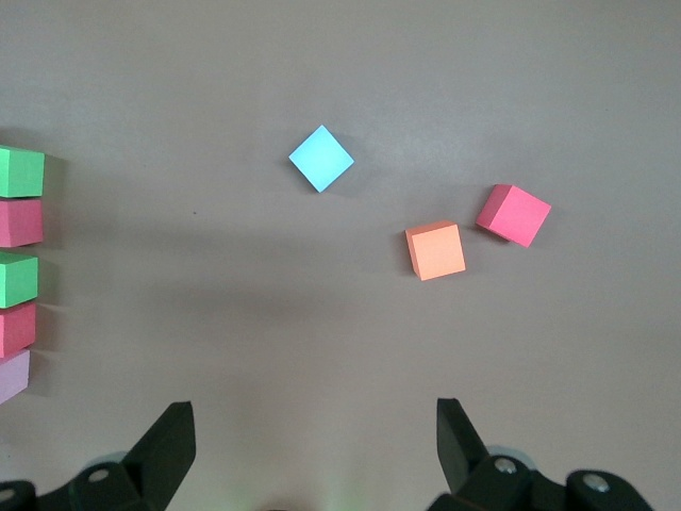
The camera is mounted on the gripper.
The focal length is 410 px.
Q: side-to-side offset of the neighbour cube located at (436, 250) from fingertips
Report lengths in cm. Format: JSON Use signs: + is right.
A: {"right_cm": 13.6}
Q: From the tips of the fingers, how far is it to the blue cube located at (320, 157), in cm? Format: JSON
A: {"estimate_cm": 39.9}
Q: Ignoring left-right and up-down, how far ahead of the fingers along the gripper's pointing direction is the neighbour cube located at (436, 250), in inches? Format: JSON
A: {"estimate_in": 14.8}
